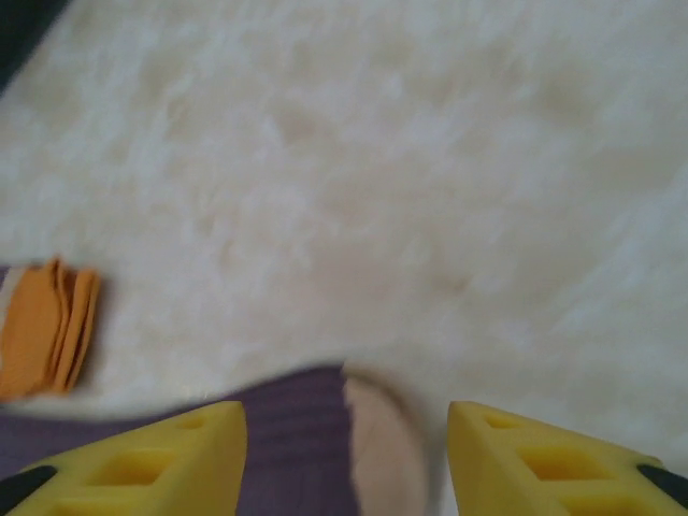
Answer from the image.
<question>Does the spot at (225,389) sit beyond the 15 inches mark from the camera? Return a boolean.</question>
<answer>false</answer>
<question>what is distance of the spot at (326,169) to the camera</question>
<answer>approx. 10.3 inches</answer>
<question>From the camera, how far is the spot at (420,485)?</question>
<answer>approx. 7.5 inches</answer>
